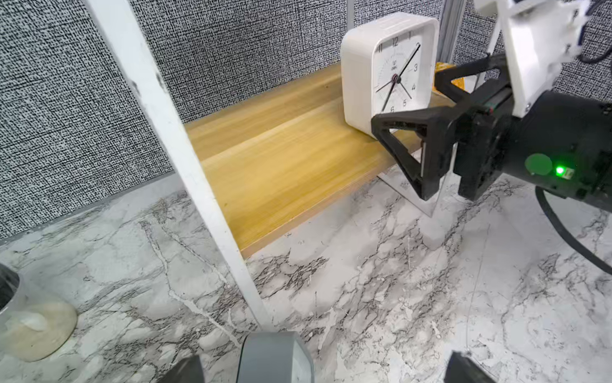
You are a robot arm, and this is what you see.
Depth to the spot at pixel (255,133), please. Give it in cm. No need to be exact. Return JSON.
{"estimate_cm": 31}

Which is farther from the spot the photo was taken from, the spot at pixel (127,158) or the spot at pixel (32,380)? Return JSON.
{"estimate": "spot at pixel (127,158)"}

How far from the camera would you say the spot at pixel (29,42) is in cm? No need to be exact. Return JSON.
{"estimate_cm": 42}

